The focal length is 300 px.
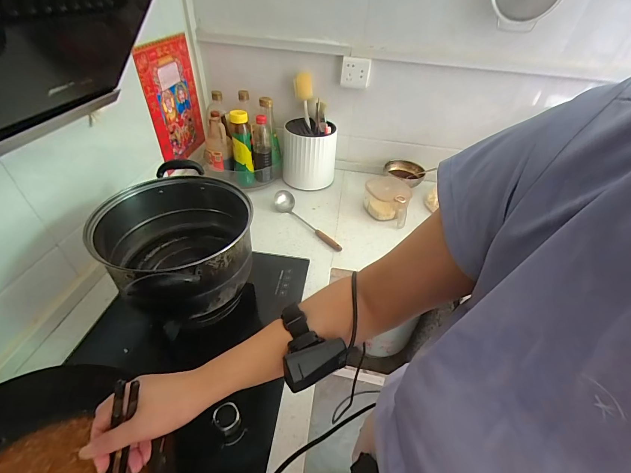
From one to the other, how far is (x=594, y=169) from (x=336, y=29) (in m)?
0.84

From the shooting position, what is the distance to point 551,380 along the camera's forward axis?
18.5 cm

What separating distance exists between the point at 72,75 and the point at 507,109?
1317mm

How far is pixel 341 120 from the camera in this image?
1.04 metres

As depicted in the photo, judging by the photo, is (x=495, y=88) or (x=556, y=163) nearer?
(x=556, y=163)

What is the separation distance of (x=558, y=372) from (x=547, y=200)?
10.6cm

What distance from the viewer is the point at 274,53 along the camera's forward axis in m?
0.88

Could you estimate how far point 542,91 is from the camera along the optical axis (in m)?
1.01

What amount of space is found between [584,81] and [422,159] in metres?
0.55

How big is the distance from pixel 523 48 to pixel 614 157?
39.08 inches

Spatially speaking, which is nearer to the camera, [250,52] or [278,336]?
[278,336]

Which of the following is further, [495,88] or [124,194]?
[495,88]

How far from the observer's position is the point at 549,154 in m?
0.19

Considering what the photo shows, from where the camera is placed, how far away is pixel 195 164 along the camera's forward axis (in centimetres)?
68.8

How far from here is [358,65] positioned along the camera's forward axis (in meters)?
0.90

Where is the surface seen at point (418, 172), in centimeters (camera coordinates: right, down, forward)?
(39.2, -24.6, 114.1)

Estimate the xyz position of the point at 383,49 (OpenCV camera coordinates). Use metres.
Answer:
(0.198, -0.547, 0.875)

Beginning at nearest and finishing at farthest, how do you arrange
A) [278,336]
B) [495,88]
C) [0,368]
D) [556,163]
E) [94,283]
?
[556,163], [278,336], [0,368], [94,283], [495,88]

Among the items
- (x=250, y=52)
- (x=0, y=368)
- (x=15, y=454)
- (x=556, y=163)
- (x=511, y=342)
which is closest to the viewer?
(x=556, y=163)

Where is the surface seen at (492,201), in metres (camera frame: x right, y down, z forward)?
(0.132, -0.026, 0.223)

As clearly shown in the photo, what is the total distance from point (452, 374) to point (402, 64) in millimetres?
924

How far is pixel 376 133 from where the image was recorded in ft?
3.56

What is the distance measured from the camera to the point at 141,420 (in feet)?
0.93
